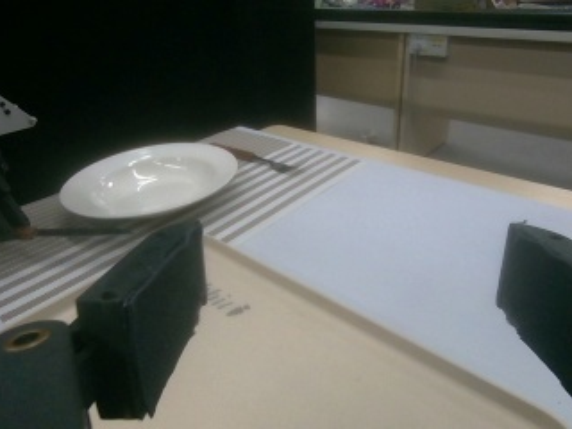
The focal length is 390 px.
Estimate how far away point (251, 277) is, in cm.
36.0
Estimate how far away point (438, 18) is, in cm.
108.8
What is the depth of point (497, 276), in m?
0.35
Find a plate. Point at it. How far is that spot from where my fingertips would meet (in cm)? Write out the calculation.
Where the fingertips would meet: pixel (346, 236), depth ≈ 11.2 cm
Plate: pixel (147, 179), depth ≈ 52.9 cm
Forward = object depth - fingertip depth = 52.9 - 11.2 = 41.7 cm
Right of the fingertips ≈ -23.8 cm
Down from the fingertips ≈ -5.4 cm
Total distance = √(forward² + right² + down²) = √(41.7² + (-23.8)² + (-5.4)²) = 48.3 cm
